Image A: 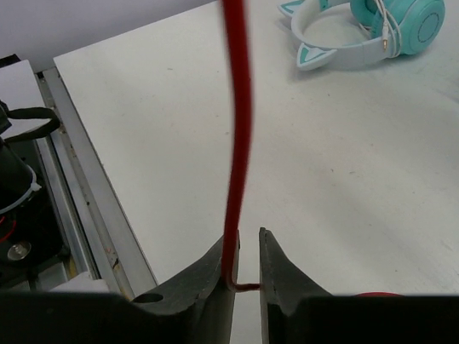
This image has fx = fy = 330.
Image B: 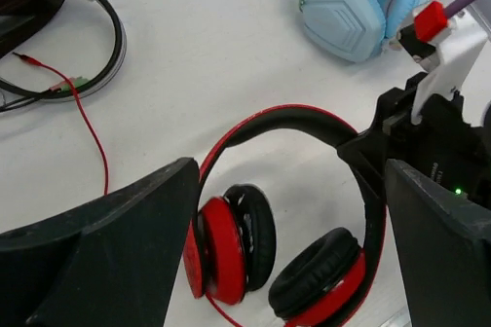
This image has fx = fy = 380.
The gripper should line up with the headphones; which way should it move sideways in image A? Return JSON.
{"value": "right"}
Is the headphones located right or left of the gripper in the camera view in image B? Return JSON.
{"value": "right"}
